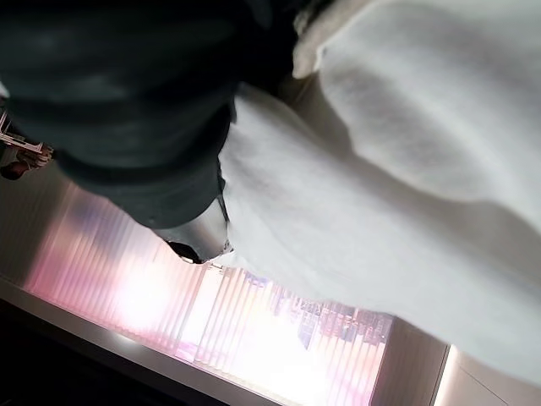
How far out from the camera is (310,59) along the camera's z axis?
0.233ft

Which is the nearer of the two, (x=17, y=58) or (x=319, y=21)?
(x=17, y=58)

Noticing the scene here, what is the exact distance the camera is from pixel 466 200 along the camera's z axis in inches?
2.92

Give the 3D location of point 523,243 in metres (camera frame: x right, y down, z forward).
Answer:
(0.071, 0.007, 0.071)

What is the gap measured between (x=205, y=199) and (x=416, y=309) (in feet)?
0.24

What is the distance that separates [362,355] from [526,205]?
4.735ft

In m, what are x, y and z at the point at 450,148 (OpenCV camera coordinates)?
(0.051, -0.018, 0.071)

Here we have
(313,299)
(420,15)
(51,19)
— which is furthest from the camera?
(313,299)

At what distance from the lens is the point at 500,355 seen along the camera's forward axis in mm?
75

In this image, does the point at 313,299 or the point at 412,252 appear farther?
the point at 313,299

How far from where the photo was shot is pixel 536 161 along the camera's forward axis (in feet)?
0.20

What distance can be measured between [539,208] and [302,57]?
0.07 meters

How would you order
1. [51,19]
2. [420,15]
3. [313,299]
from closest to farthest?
[51,19], [420,15], [313,299]

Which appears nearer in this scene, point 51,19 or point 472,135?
point 51,19

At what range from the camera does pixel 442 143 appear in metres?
0.07

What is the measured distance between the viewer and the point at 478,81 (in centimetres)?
6.2

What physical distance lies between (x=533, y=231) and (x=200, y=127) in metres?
0.09

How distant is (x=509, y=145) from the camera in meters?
0.07

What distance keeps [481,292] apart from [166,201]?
90 mm

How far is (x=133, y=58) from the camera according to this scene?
0.05 metres

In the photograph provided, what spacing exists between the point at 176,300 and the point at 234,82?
1.57 m

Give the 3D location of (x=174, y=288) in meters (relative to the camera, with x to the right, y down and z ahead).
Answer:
(-0.464, 0.406, 1.490)

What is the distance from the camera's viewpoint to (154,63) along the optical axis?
50 mm
